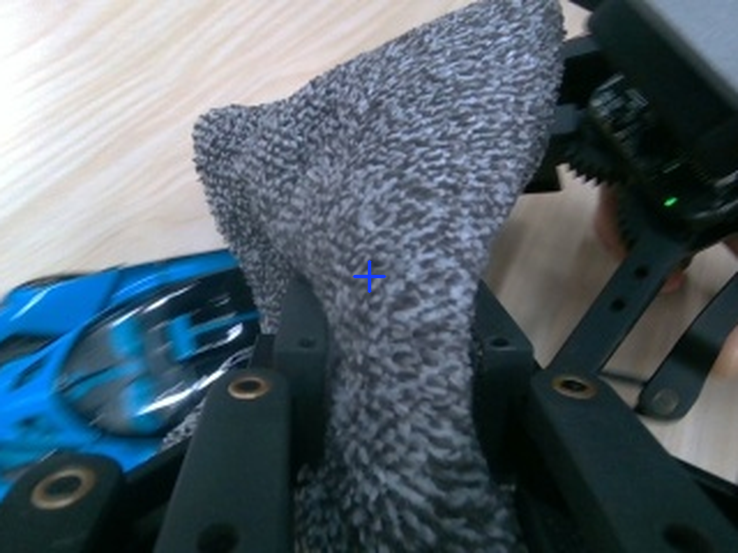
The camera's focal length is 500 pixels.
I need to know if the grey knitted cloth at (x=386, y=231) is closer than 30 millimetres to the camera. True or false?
False

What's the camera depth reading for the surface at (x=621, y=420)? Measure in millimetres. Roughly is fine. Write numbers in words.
Sixty-five millimetres

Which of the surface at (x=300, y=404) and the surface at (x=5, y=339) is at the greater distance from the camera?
The surface at (x=5, y=339)

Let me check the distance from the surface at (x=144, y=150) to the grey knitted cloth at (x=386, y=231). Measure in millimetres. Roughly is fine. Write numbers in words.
One hundred fifty-four millimetres

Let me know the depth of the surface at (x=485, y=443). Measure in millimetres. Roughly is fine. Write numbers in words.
Seventy-six millimetres

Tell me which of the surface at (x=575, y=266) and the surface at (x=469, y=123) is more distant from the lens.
The surface at (x=575, y=266)

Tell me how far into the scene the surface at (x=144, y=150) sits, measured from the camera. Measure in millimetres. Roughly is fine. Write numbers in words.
One hundred ninety-two millimetres

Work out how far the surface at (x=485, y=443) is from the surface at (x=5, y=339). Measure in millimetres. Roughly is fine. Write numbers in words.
One hundred twenty-two millimetres

